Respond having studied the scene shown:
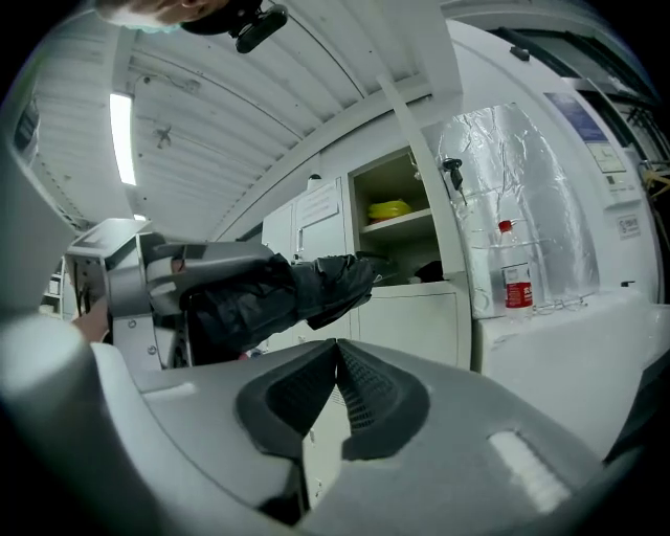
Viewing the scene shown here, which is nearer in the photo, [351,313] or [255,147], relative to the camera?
[351,313]

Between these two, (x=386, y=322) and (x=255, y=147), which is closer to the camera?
(x=386, y=322)

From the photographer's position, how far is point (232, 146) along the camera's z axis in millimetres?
1235

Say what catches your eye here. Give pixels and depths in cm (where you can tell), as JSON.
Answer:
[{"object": "red-labelled bottle", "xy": [512, 277]}, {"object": "open locker", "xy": [403, 224], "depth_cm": 46.8}, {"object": "umbrella", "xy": [283, 293], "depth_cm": 13.4}]

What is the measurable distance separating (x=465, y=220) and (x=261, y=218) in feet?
8.250

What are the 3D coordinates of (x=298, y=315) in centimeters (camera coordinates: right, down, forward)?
(-3.6, 4.9, 14.8)

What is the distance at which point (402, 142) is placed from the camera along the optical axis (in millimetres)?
405

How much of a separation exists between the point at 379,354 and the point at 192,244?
153 millimetres

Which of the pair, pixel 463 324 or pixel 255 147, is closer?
pixel 463 324

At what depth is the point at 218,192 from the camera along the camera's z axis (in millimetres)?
1875

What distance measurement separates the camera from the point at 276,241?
753mm

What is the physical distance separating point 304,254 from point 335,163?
0.991 metres

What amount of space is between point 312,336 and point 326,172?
1265mm

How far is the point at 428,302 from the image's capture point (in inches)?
13.19

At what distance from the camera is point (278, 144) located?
134.7 cm

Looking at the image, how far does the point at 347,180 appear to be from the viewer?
1.721ft

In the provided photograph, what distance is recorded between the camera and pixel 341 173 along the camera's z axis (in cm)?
54.3

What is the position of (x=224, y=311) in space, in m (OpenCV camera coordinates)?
(-0.082, 0.034, 0.101)
